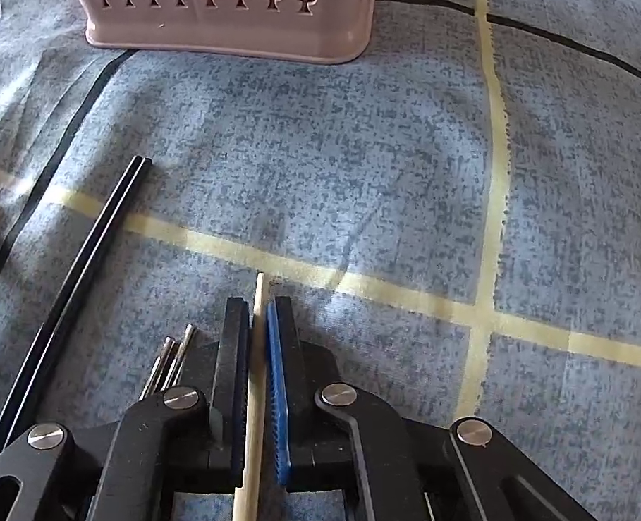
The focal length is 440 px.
Is it the case that the spot at pixel (x=428, y=75) is closer to the camera than the spot at pixel (x=215, y=412)? Answer: no
How long would a straight line from the spot at pixel (x=224, y=359) to the spot at pixel (x=265, y=60) be? Answer: Just about 13.4 centimeters.
the depth at the spot at pixel (x=425, y=172)? Answer: 14.8 centimeters or so.
How much more distant from the viewpoint is the spot at pixel (x=340, y=290) than the spot at pixel (x=224, y=359)? Answer: 4.3 centimeters behind.
Taking 30 centimeters as the threshold, is the spot at pixel (x=265, y=60) beyond it from the camera? Answer: no
Depth of the spot at pixel (x=407, y=153) from the viewer? Answer: 15.1 centimeters, roughly.
Can you measure the spot at pixel (x=340, y=290) to the spot at pixel (x=407, y=153)? Answer: Somewhere around 5.7 centimeters.
